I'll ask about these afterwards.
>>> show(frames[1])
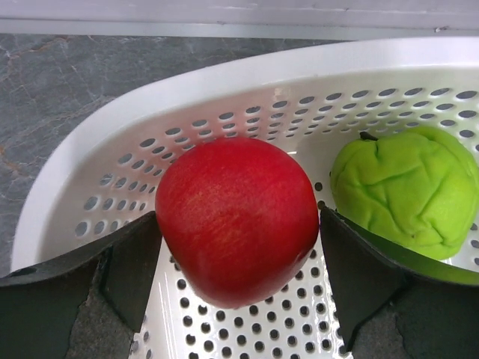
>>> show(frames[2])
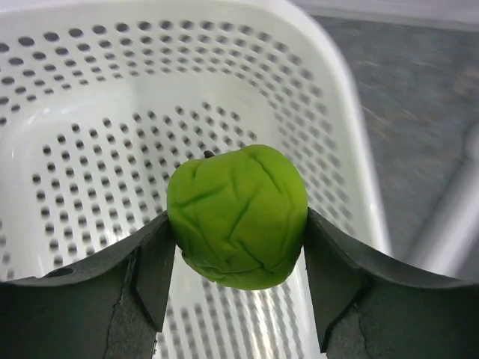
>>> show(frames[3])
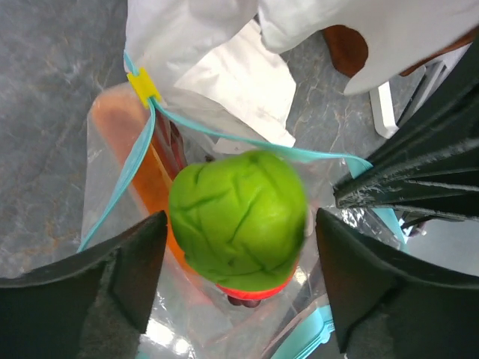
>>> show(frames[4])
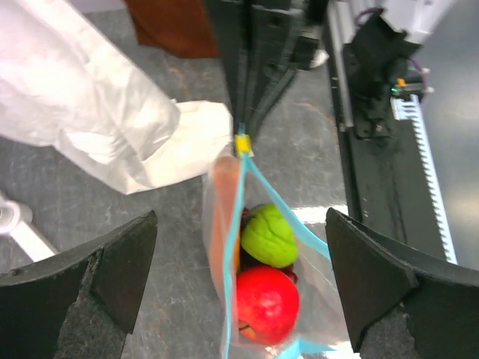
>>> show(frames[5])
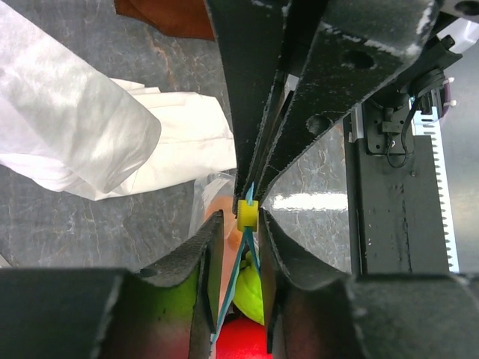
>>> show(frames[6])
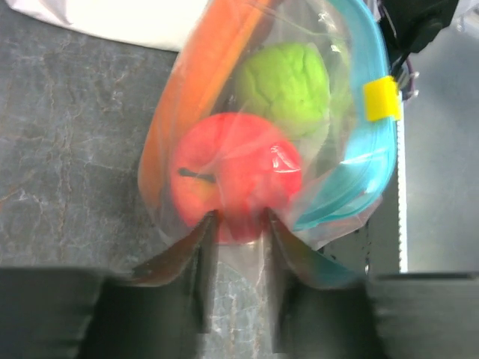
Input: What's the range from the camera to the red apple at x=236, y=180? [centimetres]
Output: 14.8 centimetres
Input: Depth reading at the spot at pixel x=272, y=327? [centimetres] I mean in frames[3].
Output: 40.6 centimetres
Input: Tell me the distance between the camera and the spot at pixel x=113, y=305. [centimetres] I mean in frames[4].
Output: 9.9 centimetres
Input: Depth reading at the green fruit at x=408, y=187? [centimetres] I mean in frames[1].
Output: 12.4 centimetres
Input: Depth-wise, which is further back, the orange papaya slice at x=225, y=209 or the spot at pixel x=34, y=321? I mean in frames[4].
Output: The orange papaya slice at x=225, y=209
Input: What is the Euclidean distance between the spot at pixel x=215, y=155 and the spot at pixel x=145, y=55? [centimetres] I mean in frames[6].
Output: 24.7 centimetres
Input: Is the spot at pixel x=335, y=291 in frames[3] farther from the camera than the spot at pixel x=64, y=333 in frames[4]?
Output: Yes
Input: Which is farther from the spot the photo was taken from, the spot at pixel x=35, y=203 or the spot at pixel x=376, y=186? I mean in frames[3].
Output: The spot at pixel x=35, y=203
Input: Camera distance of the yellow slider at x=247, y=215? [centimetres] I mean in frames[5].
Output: 13.4 centimetres
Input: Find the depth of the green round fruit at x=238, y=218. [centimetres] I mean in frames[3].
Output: 12.1 centimetres
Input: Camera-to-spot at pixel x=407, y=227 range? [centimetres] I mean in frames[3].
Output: 52.8 centimetres
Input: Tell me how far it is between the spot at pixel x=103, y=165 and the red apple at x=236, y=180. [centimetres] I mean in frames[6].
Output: 18.9 centimetres
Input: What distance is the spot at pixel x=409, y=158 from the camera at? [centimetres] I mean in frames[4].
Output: 48.5 centimetres
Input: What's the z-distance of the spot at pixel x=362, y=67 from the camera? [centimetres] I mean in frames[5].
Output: 6.8 centimetres
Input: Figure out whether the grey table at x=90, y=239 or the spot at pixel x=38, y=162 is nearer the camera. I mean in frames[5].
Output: The spot at pixel x=38, y=162
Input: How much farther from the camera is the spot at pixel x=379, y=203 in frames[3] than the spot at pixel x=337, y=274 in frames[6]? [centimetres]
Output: 9.4 centimetres
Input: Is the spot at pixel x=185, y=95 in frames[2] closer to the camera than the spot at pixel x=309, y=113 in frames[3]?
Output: Yes
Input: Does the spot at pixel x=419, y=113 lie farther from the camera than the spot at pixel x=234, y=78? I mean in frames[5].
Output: Yes
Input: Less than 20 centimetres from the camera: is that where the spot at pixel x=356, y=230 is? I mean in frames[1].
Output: Yes
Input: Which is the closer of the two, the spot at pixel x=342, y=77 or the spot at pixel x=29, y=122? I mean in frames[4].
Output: The spot at pixel x=29, y=122
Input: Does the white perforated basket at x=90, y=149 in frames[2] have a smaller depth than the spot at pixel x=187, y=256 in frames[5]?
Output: No
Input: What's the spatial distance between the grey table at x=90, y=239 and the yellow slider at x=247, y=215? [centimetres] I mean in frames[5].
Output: 36.5 centimetres
